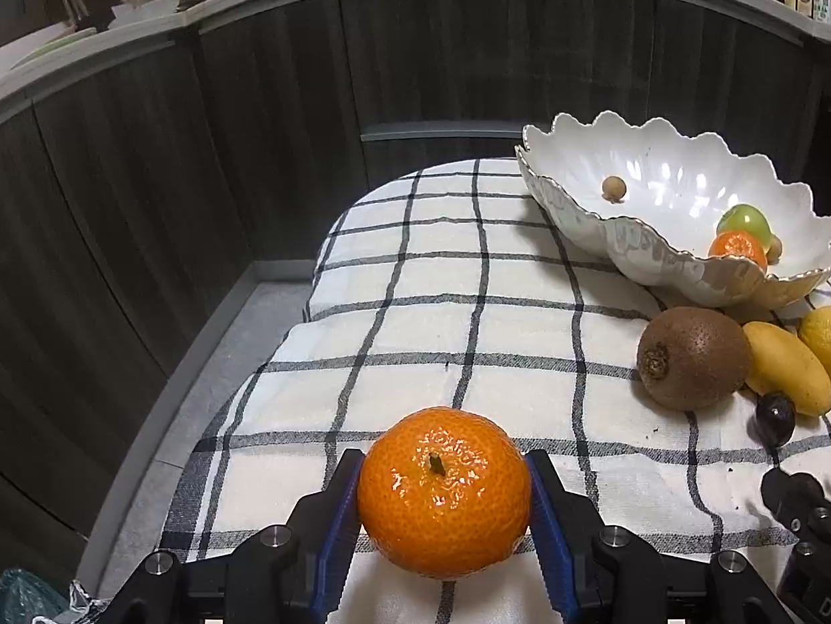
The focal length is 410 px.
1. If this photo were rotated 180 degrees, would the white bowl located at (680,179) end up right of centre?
no
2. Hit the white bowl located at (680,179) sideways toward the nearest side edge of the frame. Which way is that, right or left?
right
